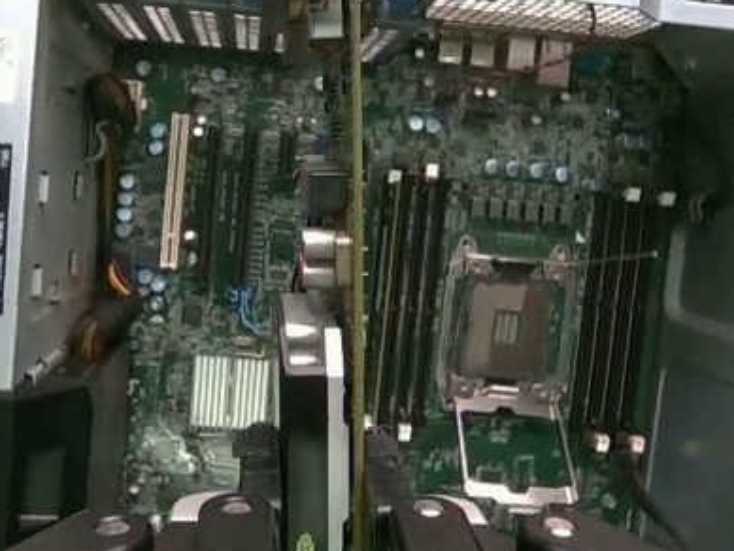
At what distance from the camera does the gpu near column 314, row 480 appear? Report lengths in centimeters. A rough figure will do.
Approximately 13 cm.
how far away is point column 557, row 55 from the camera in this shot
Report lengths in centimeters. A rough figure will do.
Approximately 41 cm.
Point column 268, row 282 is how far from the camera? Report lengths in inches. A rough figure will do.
Approximately 17 in.
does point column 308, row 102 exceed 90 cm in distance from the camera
No.
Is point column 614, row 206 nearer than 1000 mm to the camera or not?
Yes.
